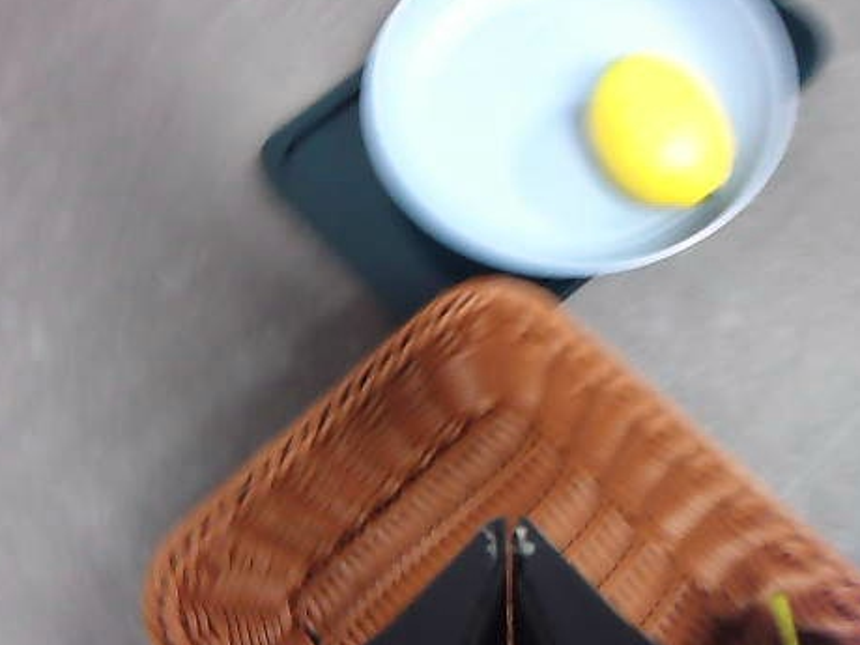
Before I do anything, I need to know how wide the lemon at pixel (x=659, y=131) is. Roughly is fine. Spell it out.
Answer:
sixty millimetres
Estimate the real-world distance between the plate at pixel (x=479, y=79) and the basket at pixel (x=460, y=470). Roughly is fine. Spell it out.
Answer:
two hundred eight millimetres
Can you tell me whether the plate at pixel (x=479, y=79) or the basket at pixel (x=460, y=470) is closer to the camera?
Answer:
the basket
